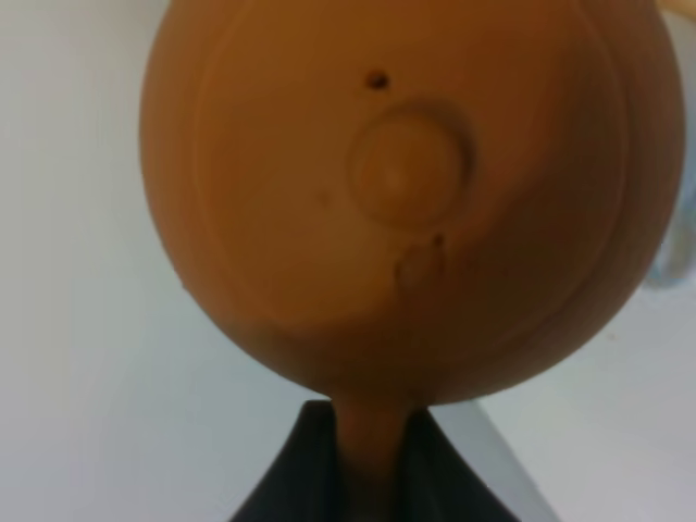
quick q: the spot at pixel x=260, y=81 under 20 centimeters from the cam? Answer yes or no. yes
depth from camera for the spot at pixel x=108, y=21 41.1 centimeters
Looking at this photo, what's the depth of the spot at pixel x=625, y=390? 27.6 centimeters
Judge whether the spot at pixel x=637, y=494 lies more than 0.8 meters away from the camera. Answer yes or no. no
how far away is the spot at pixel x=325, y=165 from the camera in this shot 9.1 centimeters
